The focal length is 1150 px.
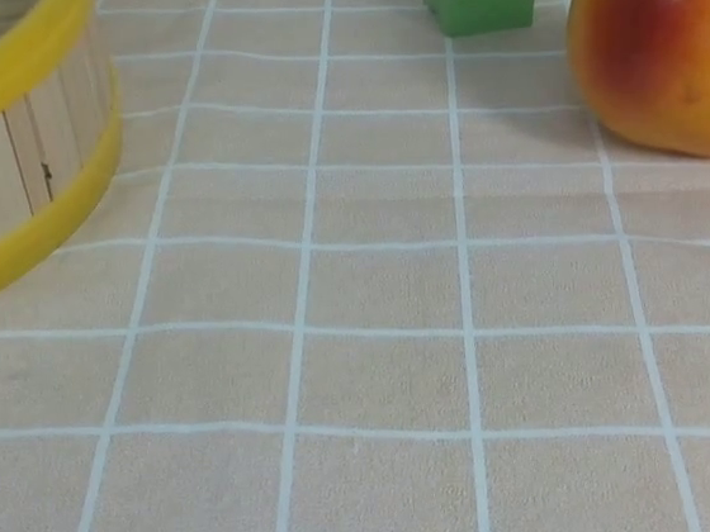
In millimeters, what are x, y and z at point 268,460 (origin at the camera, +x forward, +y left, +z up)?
(290, 22, -50)

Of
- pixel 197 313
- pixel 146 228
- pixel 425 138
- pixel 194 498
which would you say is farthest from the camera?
pixel 425 138

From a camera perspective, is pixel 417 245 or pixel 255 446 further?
pixel 417 245

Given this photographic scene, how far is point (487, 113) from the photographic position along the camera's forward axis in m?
0.42

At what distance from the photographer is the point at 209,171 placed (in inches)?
15.42

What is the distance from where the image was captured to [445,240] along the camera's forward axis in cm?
36.0

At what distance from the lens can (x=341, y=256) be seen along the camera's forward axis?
355mm

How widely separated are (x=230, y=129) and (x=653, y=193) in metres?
0.15

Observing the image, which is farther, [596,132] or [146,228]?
[596,132]

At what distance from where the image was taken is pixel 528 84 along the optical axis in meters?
0.43

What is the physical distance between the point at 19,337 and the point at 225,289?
6.1cm

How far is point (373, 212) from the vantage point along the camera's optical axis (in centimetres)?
37.2

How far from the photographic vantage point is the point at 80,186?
14.49 inches

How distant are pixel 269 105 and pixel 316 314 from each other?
118 mm

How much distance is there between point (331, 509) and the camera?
27.6cm

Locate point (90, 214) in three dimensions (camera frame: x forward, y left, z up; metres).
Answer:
(0.376, 0.086, 0.017)

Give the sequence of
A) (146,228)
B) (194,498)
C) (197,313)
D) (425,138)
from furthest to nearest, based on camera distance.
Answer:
1. (425,138)
2. (146,228)
3. (197,313)
4. (194,498)

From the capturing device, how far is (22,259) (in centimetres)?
35.0

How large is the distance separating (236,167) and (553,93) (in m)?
0.12

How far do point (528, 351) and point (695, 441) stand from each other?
2.04 inches

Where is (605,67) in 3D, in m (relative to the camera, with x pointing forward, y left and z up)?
(0.375, -0.079, 0.063)

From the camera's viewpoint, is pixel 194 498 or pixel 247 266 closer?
pixel 194 498

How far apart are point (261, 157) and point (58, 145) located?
0.242ft
